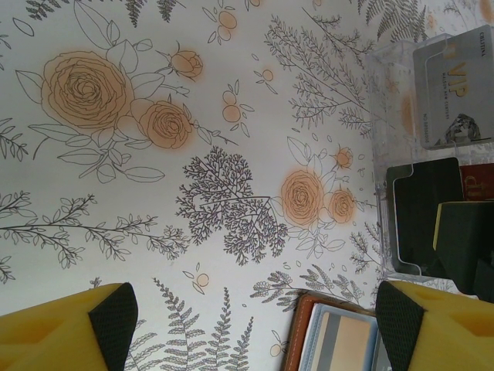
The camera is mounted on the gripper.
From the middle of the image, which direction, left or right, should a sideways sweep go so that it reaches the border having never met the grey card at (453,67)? left
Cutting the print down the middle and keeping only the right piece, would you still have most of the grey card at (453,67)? yes
